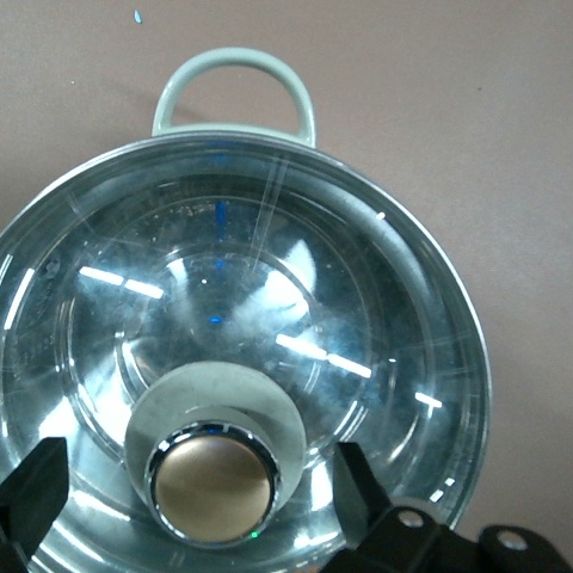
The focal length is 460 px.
Query: If the photo were rotated 90 degrees clockwise, which would be further right: the tan knob or the lid?
Result: the lid
Query: In a nearest-first ordering of the tan knob and the lid by distance from the camera, would placing the lid first be correct or wrong?
Result: wrong
